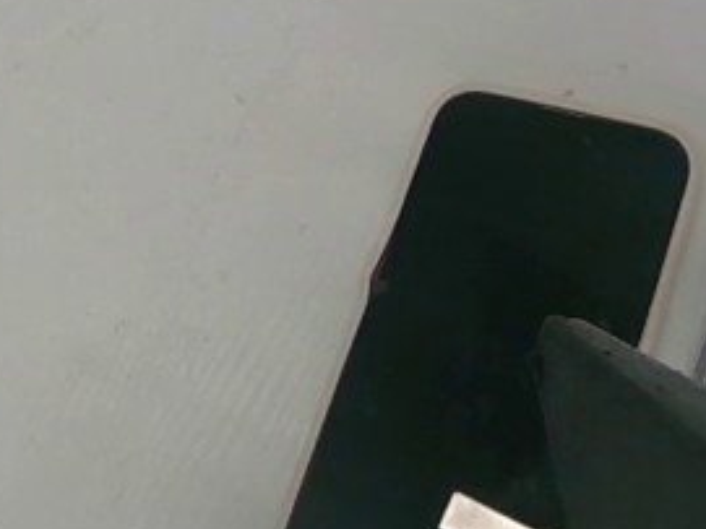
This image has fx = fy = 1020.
Say the depth of pixel 82,74.
Its depth is about 33.3 cm.
Say the depth of pixel 89,282.
Its depth is about 30.9 cm.
Say the depth of pixel 149,478.
Its depth is about 28.7 cm.
Say the depth of pixel 35,139.
Its depth is about 33.0 cm.
Say the depth of pixel 483,267.
Its depth is about 27.4 cm.
Say the depth of pixel 613,37.
Its depth is about 29.5 cm.
